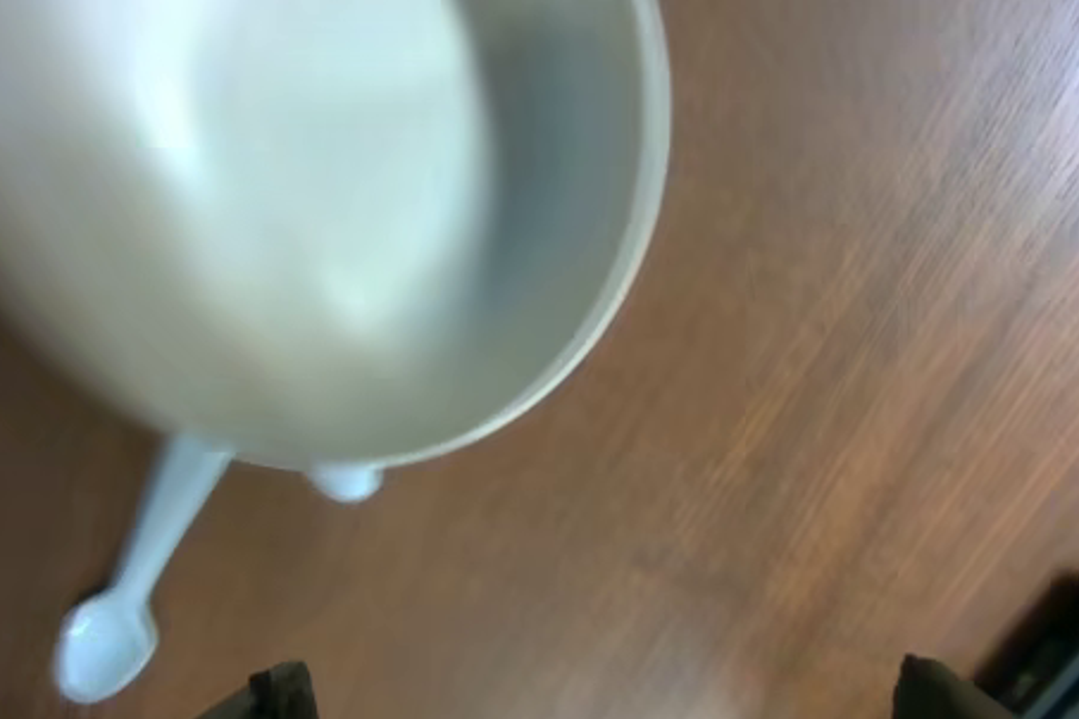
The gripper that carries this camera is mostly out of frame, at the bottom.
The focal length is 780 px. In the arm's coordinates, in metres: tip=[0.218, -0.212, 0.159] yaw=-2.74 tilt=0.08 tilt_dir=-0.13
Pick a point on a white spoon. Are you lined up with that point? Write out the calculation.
White spoon: pixel (108, 639)
Going straight down, the gripper lands at: (625, 332)
Error right in the picture ≈ -0.211 m
Error up in the picture ≈ -0.135 m
Picture right, in the arm's axes = (cos(yaw), sin(yaw)) = (cos(-2.74), sin(-2.74)) = (-0.920, -0.391)
Picture up, in the arm's axes = (-sin(yaw), cos(yaw)) = (0.391, -0.920)
Move = error right × picture right + error up × picture up = -0.211 × (-0.920, -0.391) + (-0.135) × (0.391, -0.920) = (0.141, 0.207) m
Target = tip + move = (0.218, -0.212) + (0.141, 0.207) = (0.359, -0.005) m
Distance to move = √(0.141² + 0.207²) = 0.250 m
Lined up (within 0.02 m)? 0.250 ≥ 0.02, so no
